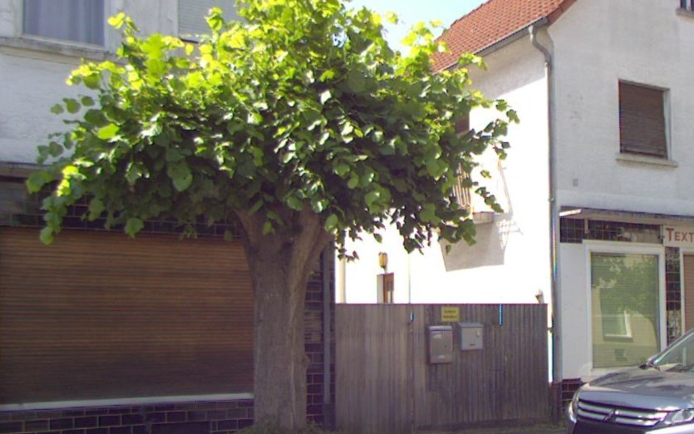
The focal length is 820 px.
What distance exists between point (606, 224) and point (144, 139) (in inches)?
355

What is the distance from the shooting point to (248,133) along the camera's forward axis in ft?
20.4

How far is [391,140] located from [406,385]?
6.06m

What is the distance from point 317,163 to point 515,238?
24.7ft

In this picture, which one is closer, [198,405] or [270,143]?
[270,143]

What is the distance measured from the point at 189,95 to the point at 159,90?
0.30 meters

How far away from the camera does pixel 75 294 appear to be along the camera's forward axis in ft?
31.0

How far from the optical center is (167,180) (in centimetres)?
578

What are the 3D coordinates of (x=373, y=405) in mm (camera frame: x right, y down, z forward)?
(364, 2437, 10853)

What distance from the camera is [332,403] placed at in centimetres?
1051

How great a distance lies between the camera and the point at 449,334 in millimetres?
11466

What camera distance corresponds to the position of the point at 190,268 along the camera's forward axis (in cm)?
1004

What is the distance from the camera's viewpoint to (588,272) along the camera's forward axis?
12.7 meters

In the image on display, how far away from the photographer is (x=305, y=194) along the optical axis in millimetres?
5766

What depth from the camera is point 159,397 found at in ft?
31.5

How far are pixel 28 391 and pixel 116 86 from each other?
4697 mm

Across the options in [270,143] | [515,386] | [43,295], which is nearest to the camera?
[270,143]

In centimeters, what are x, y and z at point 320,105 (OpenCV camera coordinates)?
(-19, -77, 608)

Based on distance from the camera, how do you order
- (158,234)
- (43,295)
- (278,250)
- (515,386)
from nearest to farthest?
(278,250) → (43,295) → (158,234) → (515,386)

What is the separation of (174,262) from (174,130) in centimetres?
400

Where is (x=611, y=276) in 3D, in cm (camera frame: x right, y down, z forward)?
(424, 90, 1287)

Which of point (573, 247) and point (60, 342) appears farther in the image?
point (573, 247)

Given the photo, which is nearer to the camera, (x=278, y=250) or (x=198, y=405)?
(x=278, y=250)
